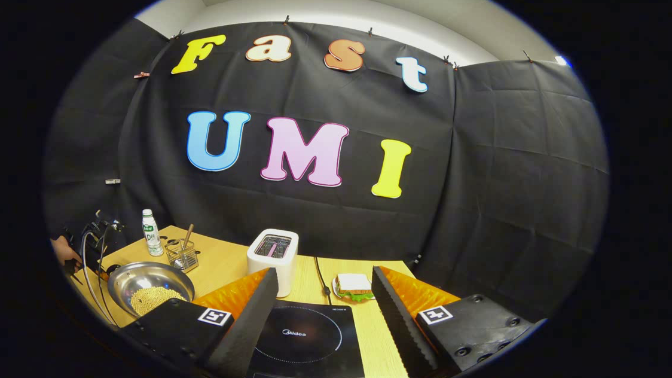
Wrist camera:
Q: Checking: how far is the white toaster located at (272, 258) from my camera right now (metres)?
A: ~0.469 metres.
Q: Quick one: depth of the plate located at (335, 292) (metres)?
A: ~0.532 metres.
Q: Taking depth into account, what's the distance between pixel (408, 263) and the white toaster located at (272, 258) (metres)?
A: ~0.883 metres.
